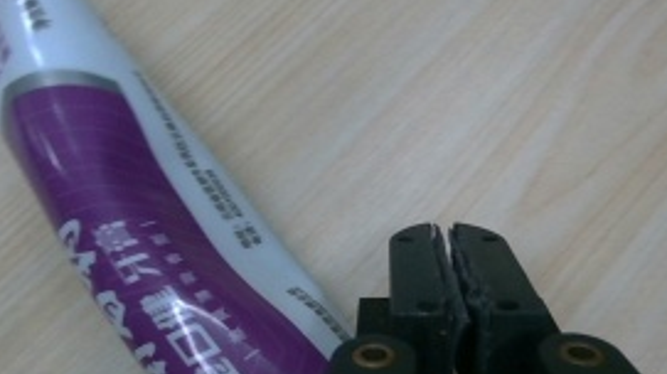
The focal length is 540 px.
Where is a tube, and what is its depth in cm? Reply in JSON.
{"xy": [126, 220], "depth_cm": 10.2}
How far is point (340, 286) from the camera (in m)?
0.118
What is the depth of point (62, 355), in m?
0.113
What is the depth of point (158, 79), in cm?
13.7
